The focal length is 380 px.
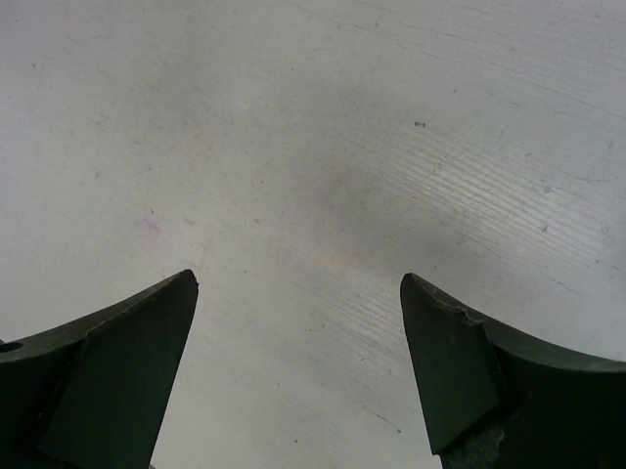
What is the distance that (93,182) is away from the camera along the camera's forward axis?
1.094 ft

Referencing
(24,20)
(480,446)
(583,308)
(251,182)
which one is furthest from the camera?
(24,20)

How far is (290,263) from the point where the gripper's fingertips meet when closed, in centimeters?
12.6

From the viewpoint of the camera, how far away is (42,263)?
0.360 m

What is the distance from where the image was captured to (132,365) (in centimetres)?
9.9

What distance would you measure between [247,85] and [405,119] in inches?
4.64

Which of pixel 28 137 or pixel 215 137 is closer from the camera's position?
pixel 215 137

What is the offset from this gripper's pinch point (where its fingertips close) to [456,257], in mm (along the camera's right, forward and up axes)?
(95, 89, 6)

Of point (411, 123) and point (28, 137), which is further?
point (28, 137)

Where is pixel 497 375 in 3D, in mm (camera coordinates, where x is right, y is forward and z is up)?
(35, 73, -26)

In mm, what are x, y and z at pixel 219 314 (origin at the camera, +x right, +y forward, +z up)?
(-73, 298, -57)

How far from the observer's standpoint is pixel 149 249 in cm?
31.7

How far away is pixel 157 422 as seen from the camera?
0.116m

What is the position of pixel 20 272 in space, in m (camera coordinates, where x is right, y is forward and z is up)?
(-0.287, 0.371, -0.031)

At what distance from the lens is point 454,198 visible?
0.778 ft

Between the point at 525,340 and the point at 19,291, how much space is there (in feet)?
1.459

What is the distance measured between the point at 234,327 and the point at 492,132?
0.224 metres

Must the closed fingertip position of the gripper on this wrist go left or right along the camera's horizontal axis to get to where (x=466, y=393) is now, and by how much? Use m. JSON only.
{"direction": "right", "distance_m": 0.041}

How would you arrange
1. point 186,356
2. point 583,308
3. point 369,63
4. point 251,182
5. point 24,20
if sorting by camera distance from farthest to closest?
1. point 24,20
2. point 186,356
3. point 251,182
4. point 369,63
5. point 583,308

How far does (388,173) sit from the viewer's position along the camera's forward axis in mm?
249

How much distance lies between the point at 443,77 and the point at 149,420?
0.236 meters

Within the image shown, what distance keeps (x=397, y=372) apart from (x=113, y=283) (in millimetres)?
248

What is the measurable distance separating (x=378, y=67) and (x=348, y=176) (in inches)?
2.85

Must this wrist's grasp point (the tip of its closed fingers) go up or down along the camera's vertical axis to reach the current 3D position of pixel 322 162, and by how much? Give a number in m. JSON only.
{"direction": "up", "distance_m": 0.070}

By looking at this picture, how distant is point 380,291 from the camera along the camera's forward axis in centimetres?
25.5

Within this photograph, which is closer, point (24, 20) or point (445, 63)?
point (445, 63)

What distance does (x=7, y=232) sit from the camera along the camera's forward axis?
374 mm
